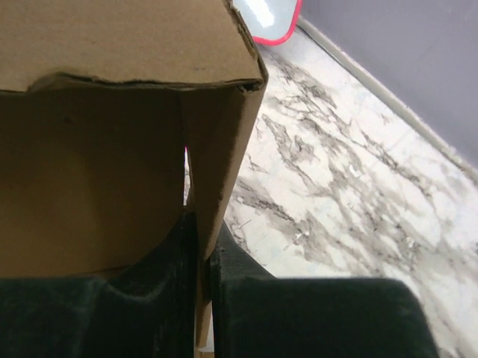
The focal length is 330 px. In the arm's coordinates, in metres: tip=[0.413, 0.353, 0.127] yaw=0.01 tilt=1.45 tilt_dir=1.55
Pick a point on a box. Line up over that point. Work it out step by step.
Box: pixel (13, 168)
Where the gripper would land: (172, 285)
Gap right in the picture ≈ -0.085 m
Gap up in the picture ≈ 0.015 m
Picture right, in the arm's axes = (cos(yaw), sin(yaw)) = (cos(0.01), sin(0.01)) = (1.000, 0.010)
Picture up, in the arm's axes = (-sin(yaw), cos(yaw)) = (-0.010, 1.000)
Move = gap right · picture right + gap up · picture up = -0.085 · (1.000, 0.010) + 0.015 · (-0.010, 1.000) = (-0.085, 0.014) m
Goal = tip + move = (0.413, 0.353) + (-0.085, 0.014) = (0.328, 0.367) m
Length of the move = √((-0.085)² + 0.014²) = 0.086 m
Lined up before the move (within 0.02 m)? 0.086 ≥ 0.02, so no
